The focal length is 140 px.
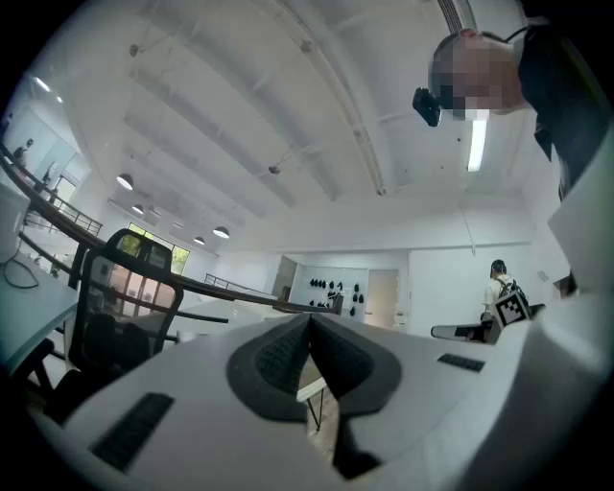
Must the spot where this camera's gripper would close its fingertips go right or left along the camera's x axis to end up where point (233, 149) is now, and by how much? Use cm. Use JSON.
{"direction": "left", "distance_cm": 169.2}

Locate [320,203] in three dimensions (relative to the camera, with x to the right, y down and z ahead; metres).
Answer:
(0.354, -1.060, 3.711)

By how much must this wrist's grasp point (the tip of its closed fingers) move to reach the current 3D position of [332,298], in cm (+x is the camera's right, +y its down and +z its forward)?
(80.2, 173.1, 437.1)

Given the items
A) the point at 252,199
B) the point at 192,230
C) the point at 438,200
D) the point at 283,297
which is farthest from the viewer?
the point at 192,230

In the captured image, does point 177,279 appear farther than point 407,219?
No

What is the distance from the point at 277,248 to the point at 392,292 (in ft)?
11.469

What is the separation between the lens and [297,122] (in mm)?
2025

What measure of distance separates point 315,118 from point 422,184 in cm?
234.3

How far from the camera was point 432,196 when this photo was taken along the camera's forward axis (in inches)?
84.47

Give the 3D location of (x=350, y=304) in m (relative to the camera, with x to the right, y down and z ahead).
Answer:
(1.307, 1.839, 4.087)

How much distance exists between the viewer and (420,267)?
1920 mm

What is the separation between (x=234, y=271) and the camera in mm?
5111

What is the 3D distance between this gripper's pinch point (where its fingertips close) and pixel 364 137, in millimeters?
2538

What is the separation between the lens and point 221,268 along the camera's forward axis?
5.819 meters

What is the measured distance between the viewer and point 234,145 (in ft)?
8.698

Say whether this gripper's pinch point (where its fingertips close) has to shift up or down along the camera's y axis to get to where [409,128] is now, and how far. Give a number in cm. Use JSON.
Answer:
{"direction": "up", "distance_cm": 180.0}

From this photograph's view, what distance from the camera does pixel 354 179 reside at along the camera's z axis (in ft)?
9.643

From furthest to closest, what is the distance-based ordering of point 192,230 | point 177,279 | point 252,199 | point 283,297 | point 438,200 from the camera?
point 192,230 > point 252,199 > point 283,297 > point 438,200 > point 177,279

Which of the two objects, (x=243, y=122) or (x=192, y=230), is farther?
(x=192, y=230)

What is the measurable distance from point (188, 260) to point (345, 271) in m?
6.780

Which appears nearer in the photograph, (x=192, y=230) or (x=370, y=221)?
(x=370, y=221)

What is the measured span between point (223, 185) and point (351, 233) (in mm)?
3904

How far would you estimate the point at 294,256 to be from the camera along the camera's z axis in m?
5.048

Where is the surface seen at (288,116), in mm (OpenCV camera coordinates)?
(-321, -2145, 1948)

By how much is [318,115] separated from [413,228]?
8.079 feet

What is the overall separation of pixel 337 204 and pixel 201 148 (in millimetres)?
3643

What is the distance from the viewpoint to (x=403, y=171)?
2.262 meters
